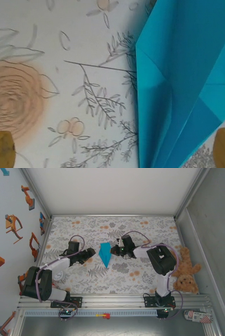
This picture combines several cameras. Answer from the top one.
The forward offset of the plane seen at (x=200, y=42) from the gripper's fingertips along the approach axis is 8.5 centimeters.
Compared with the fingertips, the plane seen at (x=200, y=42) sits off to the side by 5.9 centimeters to the right.
